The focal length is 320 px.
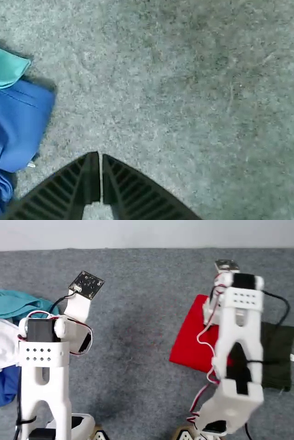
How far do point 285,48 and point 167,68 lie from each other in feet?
0.287

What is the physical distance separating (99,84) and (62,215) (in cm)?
17.4

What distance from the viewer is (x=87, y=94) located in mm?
261

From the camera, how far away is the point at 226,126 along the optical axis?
0.848 ft

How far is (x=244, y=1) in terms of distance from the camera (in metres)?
0.249

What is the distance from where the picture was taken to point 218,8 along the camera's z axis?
0.250 meters

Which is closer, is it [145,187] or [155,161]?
[145,187]

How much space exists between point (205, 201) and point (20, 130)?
156 millimetres

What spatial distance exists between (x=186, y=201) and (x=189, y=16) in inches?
5.75

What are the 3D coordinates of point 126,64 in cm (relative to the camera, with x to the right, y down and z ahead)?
(-1.6, -3.7, 25.7)

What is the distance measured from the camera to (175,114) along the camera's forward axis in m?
0.259

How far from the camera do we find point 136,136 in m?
0.262

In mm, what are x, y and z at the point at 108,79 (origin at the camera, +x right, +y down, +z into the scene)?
(-31, -25, 259)

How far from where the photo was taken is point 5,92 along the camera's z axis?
24.8cm

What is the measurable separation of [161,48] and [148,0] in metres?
0.039

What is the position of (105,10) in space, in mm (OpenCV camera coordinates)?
(-33, -79, 254)

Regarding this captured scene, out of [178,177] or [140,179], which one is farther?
[178,177]

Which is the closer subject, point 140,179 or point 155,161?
point 140,179

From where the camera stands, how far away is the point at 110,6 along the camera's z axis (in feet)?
0.833

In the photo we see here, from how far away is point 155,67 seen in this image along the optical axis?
257 mm

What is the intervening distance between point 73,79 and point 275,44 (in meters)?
0.157
